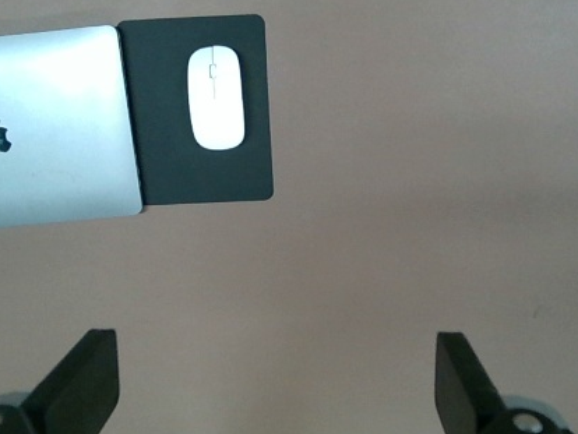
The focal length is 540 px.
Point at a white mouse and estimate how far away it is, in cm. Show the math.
Location: (214, 66)
Edge pixels: (211, 46), (219, 149)
Size in the image = √((219 - 211)² + (149 - 46)²) = 103 px
True size ≈ 11.3 cm
Depth = focal length × true size / size in the image = 540 × 11.3 / 103 = 59.2 cm
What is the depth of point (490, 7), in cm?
59.6
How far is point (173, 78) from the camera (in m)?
0.60
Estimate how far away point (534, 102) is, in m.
0.61
